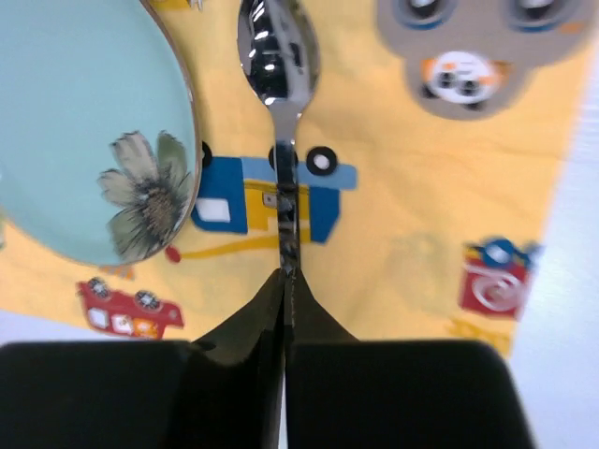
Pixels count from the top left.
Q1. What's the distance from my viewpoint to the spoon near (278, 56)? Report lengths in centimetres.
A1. 18.4 centimetres.

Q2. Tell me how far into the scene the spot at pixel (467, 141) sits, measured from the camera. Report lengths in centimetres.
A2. 18.9 centimetres.

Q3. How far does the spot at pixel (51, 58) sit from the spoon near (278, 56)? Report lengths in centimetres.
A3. 15.3 centimetres.

